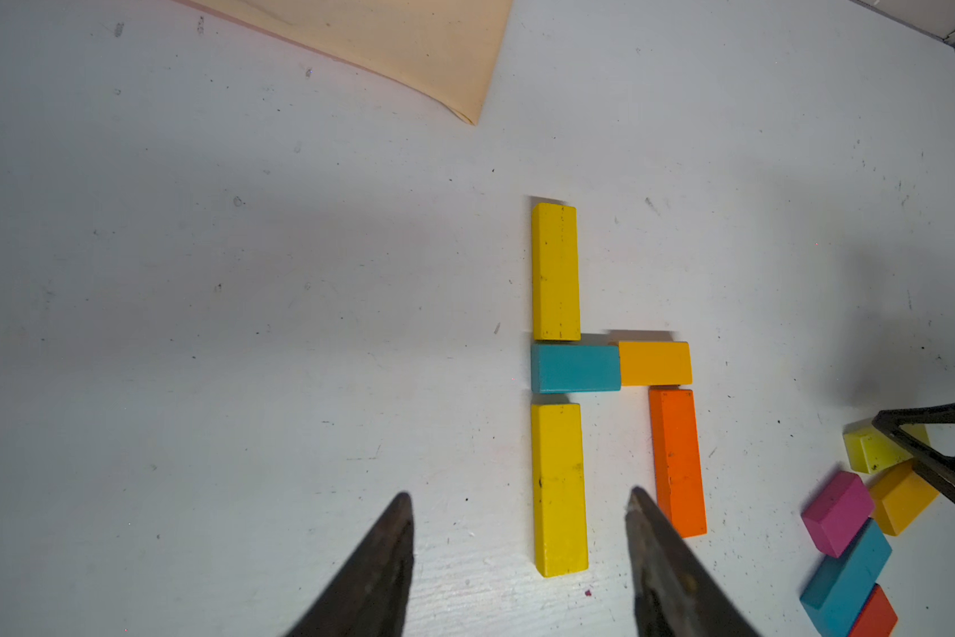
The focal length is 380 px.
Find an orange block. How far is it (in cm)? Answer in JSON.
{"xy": [679, 487], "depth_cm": 25.8}
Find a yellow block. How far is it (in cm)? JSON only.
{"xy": [555, 420], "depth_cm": 23.9}
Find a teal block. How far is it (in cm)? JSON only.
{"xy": [842, 584], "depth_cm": 28.5}
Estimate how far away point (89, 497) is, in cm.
17.7
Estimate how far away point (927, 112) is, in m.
0.490
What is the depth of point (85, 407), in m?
0.183
